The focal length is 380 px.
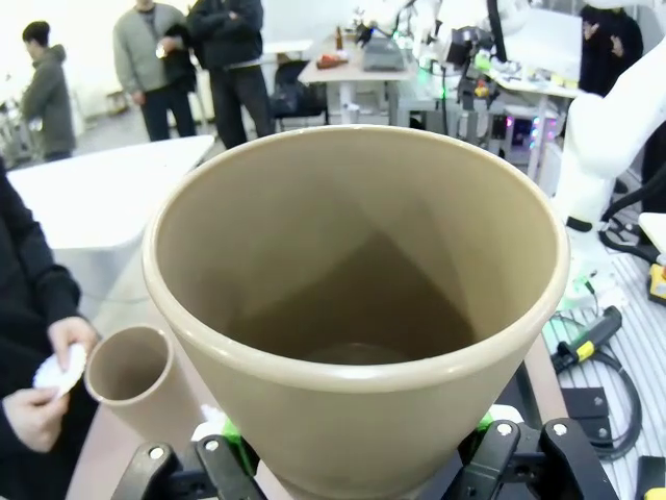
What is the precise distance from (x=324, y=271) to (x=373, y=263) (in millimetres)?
17

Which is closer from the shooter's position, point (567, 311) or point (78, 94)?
point (567, 311)

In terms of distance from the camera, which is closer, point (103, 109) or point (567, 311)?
point (567, 311)

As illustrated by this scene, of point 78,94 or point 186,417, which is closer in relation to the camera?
point 186,417

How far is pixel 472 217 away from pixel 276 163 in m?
0.06

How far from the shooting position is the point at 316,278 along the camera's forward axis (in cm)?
13.3

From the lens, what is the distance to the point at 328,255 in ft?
0.42

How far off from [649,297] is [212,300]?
0.97 m

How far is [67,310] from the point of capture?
1.513ft

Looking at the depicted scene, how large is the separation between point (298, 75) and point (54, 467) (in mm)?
2925

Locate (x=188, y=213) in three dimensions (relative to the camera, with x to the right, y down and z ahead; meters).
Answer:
(-0.035, -0.010, 0.087)

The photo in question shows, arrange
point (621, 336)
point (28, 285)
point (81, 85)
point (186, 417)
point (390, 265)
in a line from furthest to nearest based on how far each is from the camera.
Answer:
point (81, 85) > point (621, 336) > point (28, 285) > point (186, 417) > point (390, 265)

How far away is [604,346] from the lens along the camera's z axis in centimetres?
59.2

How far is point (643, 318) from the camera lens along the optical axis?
629mm

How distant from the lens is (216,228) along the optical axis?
0.322 feet

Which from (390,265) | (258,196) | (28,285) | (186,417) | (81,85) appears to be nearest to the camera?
(258,196)

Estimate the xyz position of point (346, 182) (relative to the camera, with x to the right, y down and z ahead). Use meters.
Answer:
(0.004, -0.023, 0.116)

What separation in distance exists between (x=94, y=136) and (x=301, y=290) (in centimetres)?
508.8

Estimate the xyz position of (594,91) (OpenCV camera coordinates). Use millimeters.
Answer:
(1507, -948, 1661)

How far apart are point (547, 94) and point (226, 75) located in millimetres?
1919

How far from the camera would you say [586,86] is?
1.68 metres

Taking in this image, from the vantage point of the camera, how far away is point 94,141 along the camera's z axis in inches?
149.41

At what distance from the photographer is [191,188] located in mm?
86
